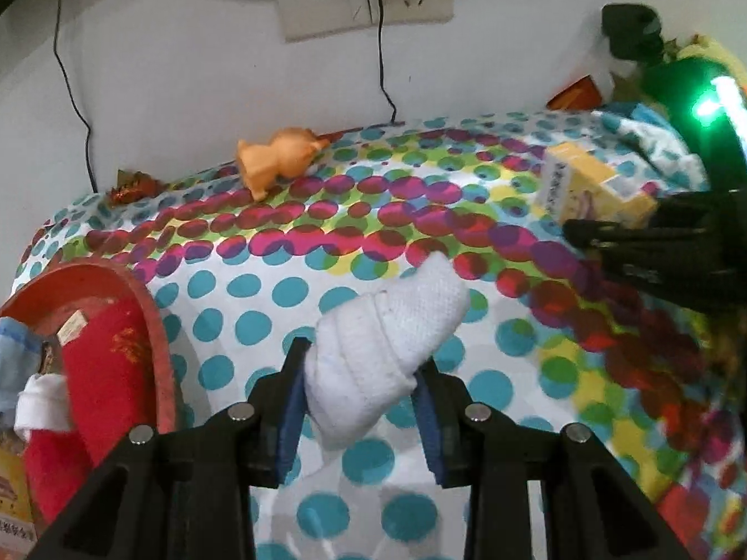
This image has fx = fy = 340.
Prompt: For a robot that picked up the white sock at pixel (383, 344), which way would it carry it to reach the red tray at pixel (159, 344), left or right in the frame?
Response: Left.

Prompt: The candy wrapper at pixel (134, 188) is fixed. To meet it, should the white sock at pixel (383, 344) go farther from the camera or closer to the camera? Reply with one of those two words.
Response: Farther.

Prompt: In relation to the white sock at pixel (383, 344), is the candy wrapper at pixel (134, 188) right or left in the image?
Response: Left.

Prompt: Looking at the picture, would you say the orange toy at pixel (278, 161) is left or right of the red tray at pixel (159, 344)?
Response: Right.

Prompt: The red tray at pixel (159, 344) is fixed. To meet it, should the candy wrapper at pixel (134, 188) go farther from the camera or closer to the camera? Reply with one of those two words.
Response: Closer.

